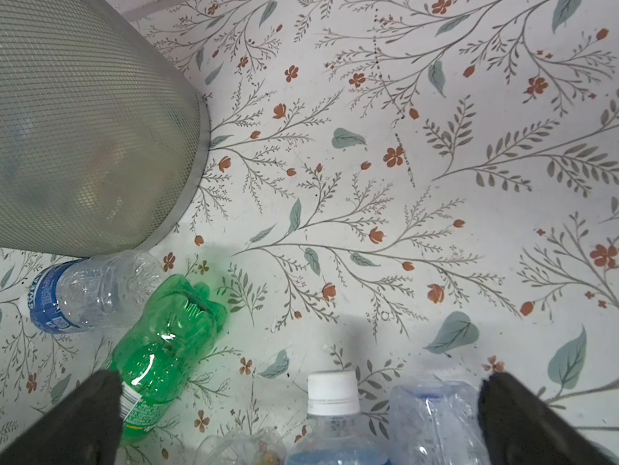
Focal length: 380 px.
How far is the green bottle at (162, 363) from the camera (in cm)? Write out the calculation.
Actual size: about 6.0 cm
Edges: (124, 336), (186, 380)
Apparent size = sqrt((186 - 124)^2 + (380 - 336)^2) = 76 px
Distance from the camera = focal length * actual size / apparent size = 380 * 6.0 / 76 = 30.0 cm
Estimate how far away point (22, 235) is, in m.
0.304
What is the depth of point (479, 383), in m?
0.230
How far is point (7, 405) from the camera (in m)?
0.416
